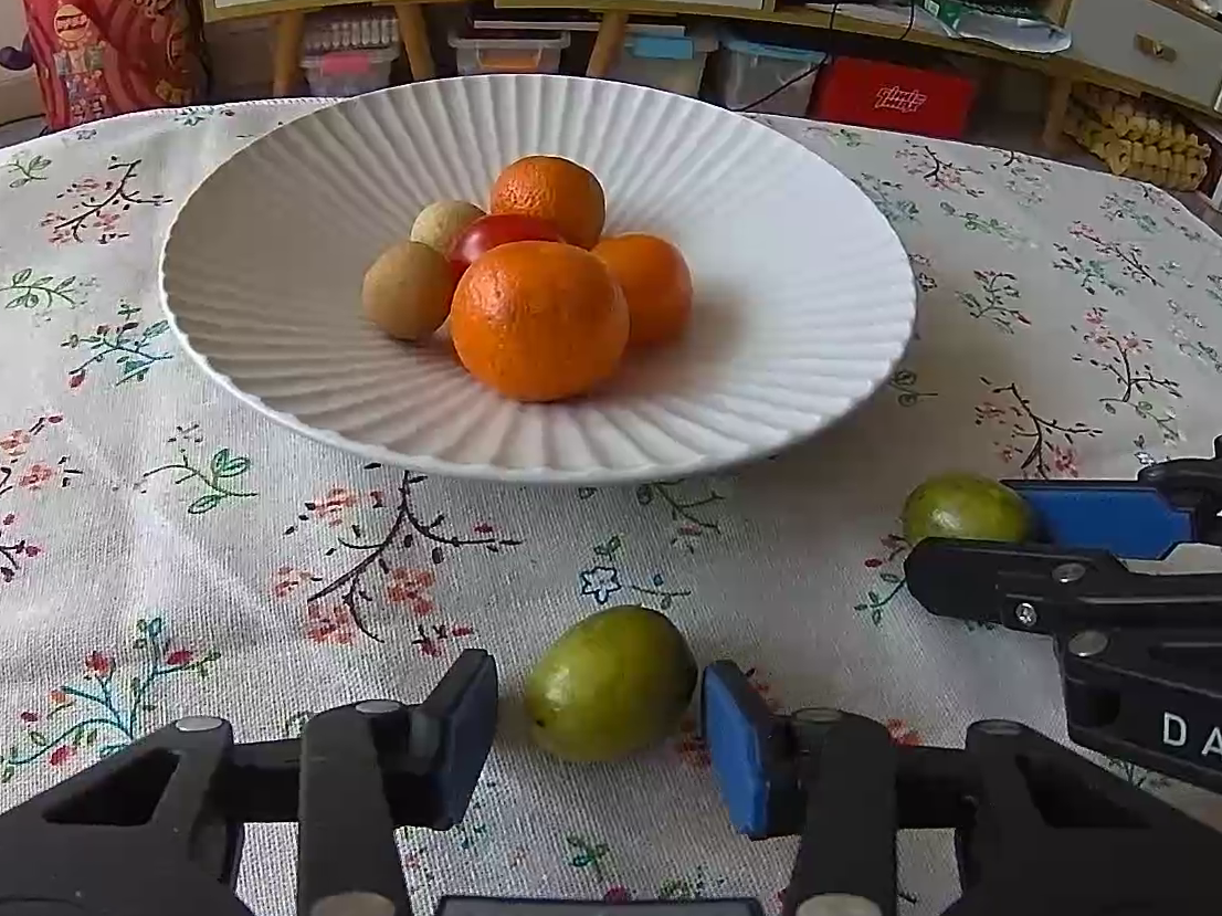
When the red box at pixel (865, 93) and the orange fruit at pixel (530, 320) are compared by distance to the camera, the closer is the orange fruit.
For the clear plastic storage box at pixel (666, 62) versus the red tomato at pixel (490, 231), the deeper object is the clear plastic storage box.
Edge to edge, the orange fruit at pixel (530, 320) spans 0.041 metres.
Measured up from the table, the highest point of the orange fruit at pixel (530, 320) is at 0.048 metres.
